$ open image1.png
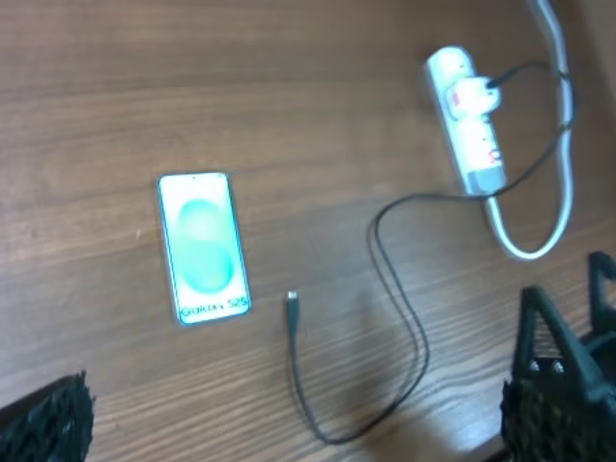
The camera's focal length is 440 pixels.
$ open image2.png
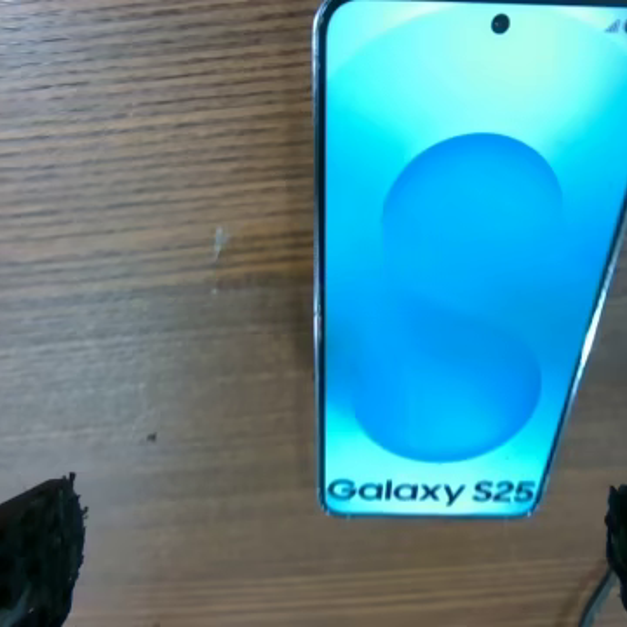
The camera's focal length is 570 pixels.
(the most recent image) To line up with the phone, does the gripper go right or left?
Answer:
Right
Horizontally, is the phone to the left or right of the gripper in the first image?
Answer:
Left
